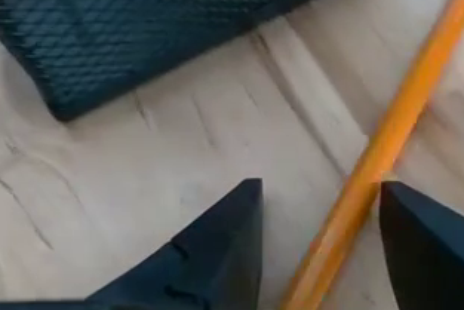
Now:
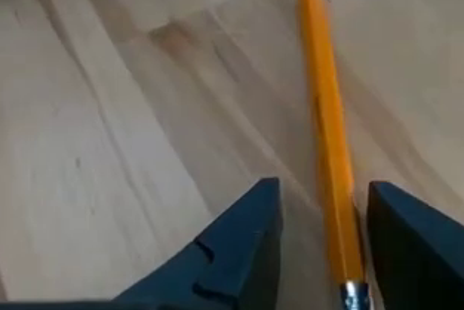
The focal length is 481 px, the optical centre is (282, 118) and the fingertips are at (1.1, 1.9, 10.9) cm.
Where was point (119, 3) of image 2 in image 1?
[354, 73]
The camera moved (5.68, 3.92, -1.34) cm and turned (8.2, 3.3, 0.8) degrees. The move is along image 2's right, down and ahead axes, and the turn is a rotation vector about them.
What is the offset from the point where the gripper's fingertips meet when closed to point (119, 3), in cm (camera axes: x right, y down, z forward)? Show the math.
Match in image 1: (354, 73)
Lens distortion: small
With the camera's turn undone = (354, 73) rotated by (-8.2, -3.3, -0.8) degrees = (326, 141)
Disparity in x = 326 - 119 = 207 px
Pixels from centre = 326 - 282 = 44 px
Depth = (focal length * move right - pixels from centre * move ahead) / disparity = (481 * 5.68 - 44 * (-1.34)) / 207 = (2732.08 - (-58.96)) / 207 = 2791.04 / 207 = 13.5 cm
Right of the camera = (x - centre x) * depth / focal length = (119 - 282) * 13.5 / 481 = -4.6 cm
Down from the camera = (y - centre y) * depth / focal length = (3 - 118) * 13.5 / 481 = -3.2 cm
From the fingertips = (right, down, depth) - fingertips = (-4.6, -3.2, 13.5) - (1.1, 1.9, 10.9) = (-5.7, -5.1, 2.6) cm
Between the fingers? no
